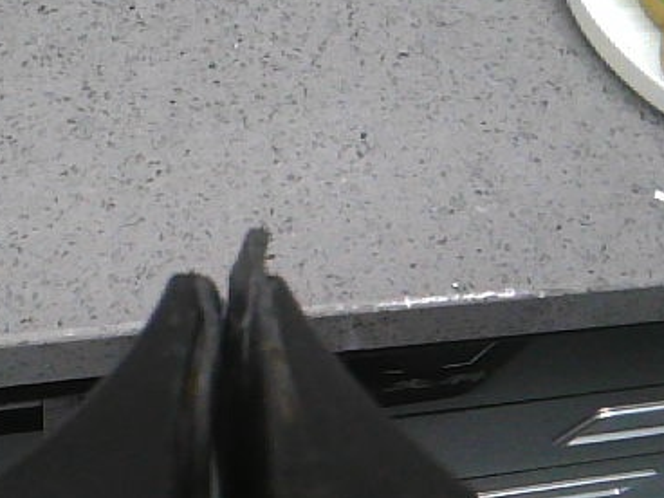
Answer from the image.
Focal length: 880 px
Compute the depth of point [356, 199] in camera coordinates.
~301 mm.
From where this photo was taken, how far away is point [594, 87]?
~339 mm.
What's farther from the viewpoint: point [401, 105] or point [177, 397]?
Point [401, 105].
